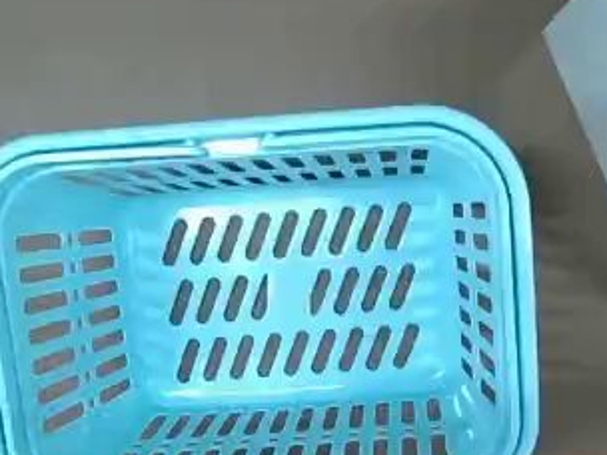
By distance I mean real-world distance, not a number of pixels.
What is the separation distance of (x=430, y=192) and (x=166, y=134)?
0.231 meters

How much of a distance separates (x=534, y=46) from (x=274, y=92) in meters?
0.198

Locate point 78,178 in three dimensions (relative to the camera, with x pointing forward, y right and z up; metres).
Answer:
(0.502, -0.137, 0.028)

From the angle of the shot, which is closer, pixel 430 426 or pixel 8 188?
pixel 8 188

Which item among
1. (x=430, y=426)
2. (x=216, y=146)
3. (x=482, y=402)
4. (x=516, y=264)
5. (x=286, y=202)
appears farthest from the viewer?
(x=286, y=202)

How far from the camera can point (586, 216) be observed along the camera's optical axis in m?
0.585

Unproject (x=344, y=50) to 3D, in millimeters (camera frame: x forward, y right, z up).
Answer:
(605, 32, 131)

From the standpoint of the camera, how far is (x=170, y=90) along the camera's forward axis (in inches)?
24.49

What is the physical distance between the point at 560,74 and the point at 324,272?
233 mm

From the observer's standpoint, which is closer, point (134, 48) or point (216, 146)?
point (216, 146)

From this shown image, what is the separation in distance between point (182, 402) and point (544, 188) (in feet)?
1.084

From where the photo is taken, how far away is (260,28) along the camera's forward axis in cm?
61.2

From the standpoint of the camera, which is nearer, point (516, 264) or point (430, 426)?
point (516, 264)

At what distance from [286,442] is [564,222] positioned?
10.60 inches

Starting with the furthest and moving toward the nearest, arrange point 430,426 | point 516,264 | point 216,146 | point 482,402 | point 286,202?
1. point 286,202
2. point 430,426
3. point 482,402
4. point 216,146
5. point 516,264

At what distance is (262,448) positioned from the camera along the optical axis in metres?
0.517

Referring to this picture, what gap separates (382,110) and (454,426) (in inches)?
8.67

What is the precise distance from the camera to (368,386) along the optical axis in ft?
1.992

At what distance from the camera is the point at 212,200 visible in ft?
2.029

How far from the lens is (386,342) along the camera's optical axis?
0.606 metres

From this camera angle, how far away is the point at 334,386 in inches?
24.04

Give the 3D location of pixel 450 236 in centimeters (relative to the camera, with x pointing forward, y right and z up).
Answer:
(58.6, 11.2, -0.7)

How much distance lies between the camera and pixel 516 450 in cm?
42.0
